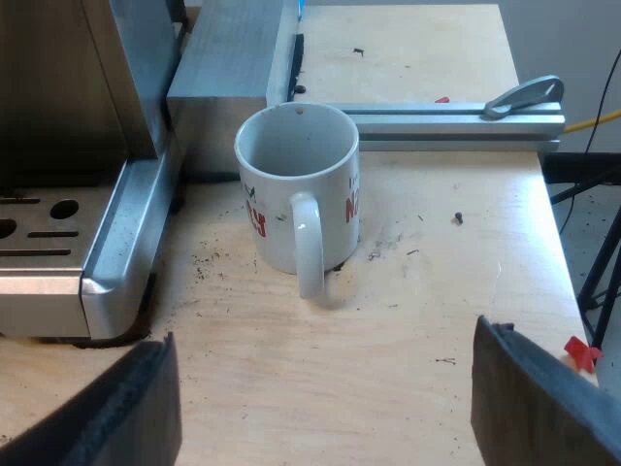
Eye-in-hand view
Could you work out the distance between pixel (115, 58) and pixel (357, 448), in cm?
29.1
Could you work out the distance between pixel (164, 306) and pixel (388, 129), in cm?
24.1
Could you work out the distance between pixel (268, 96) and pixel (415, 27), in cm?
29.3
Pixel (268, 96) is how far from the camera, in cm?
46.1
Pixel (388, 129) and pixel (61, 288): which of them is farther from the lens?
pixel (388, 129)
How far away from the viewer does pixel (357, 448) sit, in cm?
34.5
